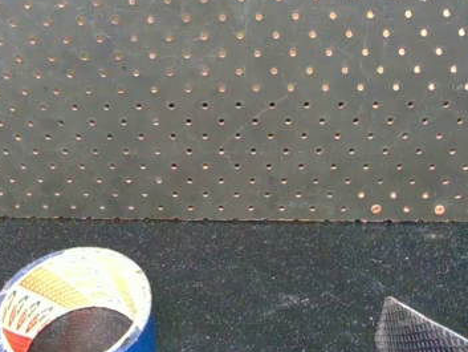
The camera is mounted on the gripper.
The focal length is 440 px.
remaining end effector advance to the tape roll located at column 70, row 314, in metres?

0.140m

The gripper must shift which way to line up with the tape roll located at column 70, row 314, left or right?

left

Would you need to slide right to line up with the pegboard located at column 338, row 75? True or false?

true

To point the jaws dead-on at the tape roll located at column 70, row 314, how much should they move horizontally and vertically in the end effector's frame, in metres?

left by 0.077m, down by 0.151m

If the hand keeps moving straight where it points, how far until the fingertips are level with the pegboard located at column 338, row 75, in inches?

9.5in

